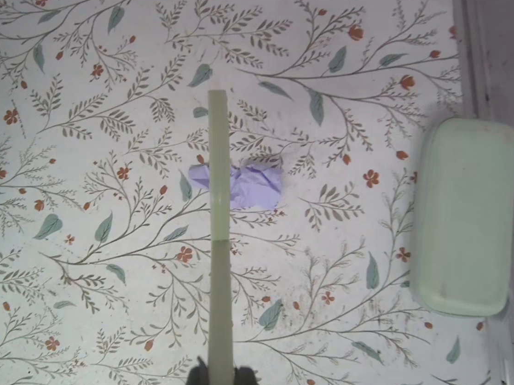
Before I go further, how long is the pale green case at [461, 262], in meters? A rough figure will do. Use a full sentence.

A ruler laid along the pale green case at [461, 262] would read about 0.17 m.

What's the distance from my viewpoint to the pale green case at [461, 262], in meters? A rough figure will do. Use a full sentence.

The camera is separated from the pale green case at [461, 262] by 0.27 m.

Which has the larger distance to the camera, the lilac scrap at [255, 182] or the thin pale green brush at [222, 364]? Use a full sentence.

Checking the lilac scrap at [255, 182] against the thin pale green brush at [222, 364], the farther from the camera turns out to be the lilac scrap.

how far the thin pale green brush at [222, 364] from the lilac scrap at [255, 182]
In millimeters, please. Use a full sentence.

The actual distance between the thin pale green brush at [222, 364] and the lilac scrap at [255, 182] is close to 235 mm.

